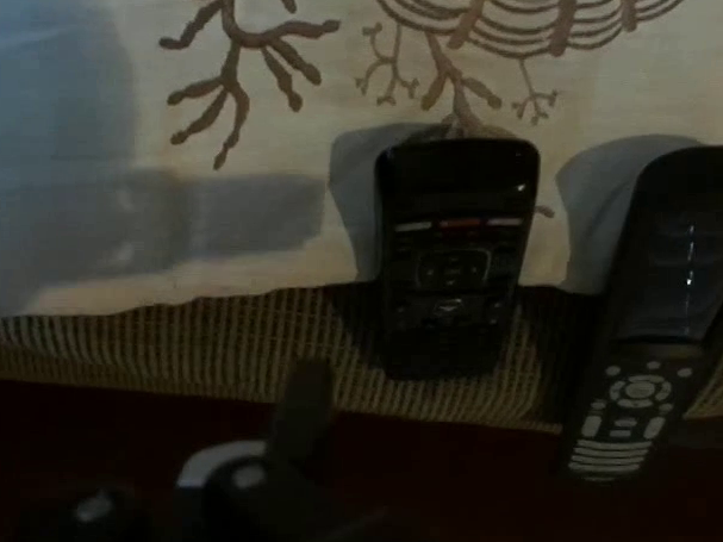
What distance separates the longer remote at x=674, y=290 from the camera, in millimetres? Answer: 324
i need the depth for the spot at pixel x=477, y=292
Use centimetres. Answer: 32
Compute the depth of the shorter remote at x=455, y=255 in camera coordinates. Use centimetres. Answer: 30
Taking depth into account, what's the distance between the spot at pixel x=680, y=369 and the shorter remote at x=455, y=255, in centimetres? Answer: 13
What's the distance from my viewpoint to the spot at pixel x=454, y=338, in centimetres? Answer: 36
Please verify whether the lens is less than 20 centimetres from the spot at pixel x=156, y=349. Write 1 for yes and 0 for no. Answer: 0
